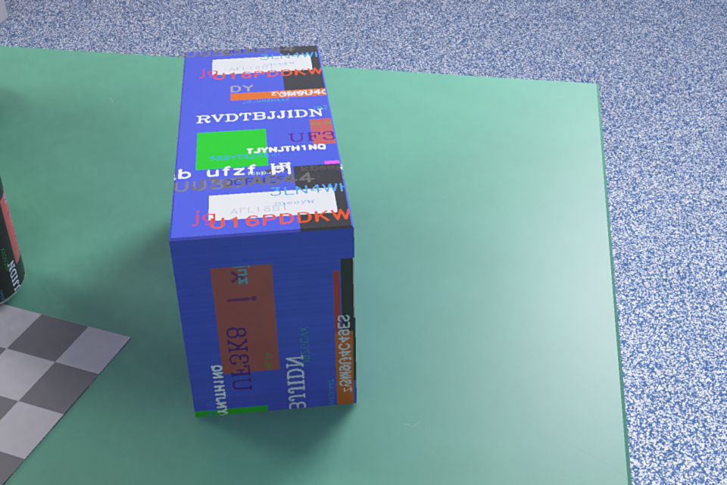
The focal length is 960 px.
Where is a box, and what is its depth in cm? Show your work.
Pixel: (262, 234)
Edges: (170, 236), (352, 220)
Size in the image = √((352 − 170)² + (236 − 220)²) = 183 px
Actual size ≈ 6.8 cm
Distance from the camera = focal length × actual size / size in the image = 960 × 6.8 / 183 = 35.7 cm
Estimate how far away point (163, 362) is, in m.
0.43
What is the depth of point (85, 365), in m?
0.43
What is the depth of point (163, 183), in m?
0.56
